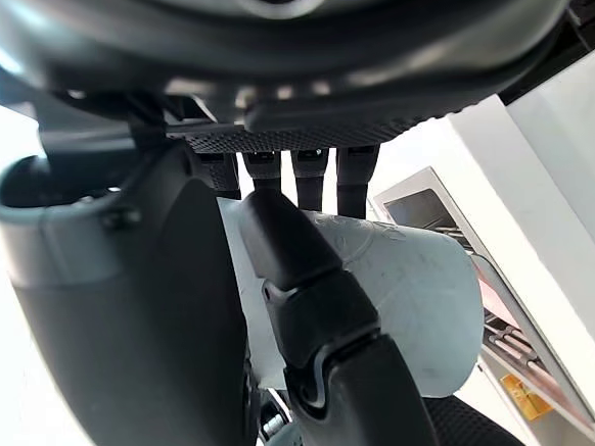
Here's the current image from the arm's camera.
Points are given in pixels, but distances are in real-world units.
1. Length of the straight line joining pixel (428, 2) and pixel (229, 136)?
Approximately 1.9 inches
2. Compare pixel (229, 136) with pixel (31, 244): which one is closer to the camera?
Pixel (31, 244)
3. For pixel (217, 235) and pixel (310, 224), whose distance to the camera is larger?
Pixel (310, 224)
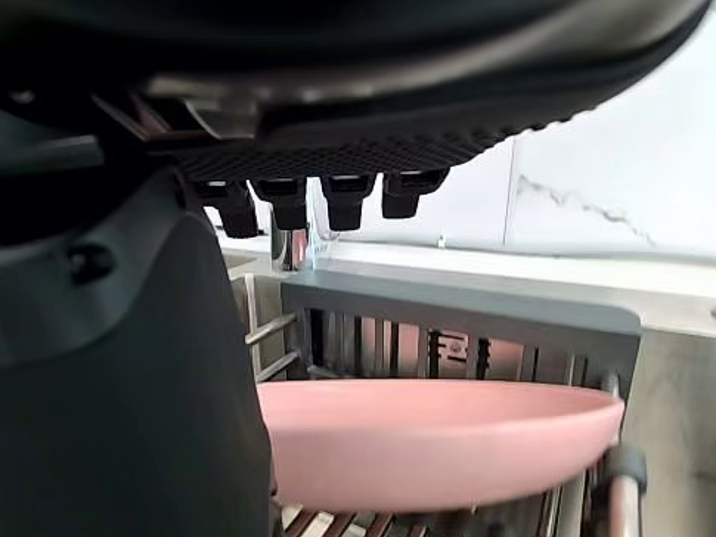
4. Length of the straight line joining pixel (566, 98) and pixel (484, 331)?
Approximately 7.8 inches
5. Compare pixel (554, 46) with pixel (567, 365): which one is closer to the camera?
Pixel (554, 46)
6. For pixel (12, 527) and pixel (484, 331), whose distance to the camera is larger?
Pixel (484, 331)
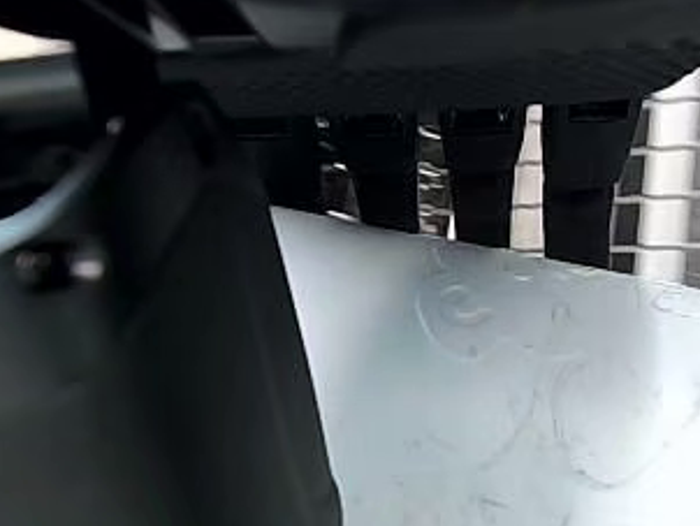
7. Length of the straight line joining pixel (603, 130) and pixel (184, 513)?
Approximately 3.5 inches
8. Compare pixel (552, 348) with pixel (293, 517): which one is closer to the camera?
Pixel (293, 517)
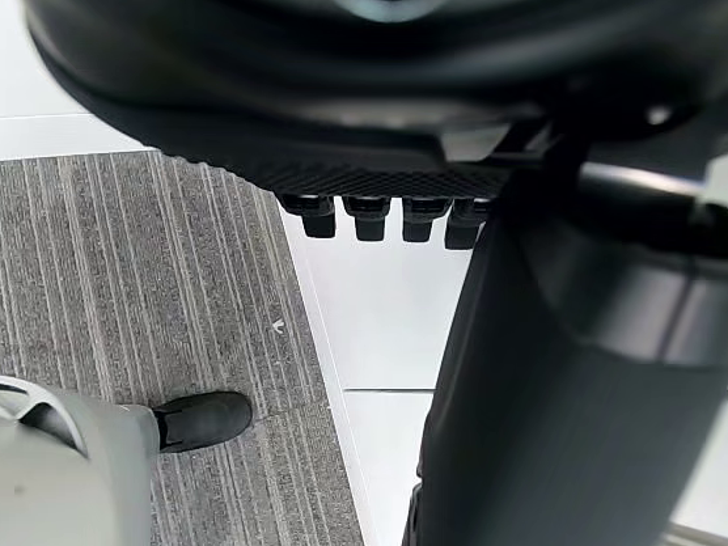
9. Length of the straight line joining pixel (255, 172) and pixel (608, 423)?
Approximately 2.6 inches
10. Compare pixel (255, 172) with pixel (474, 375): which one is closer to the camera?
Pixel (474, 375)
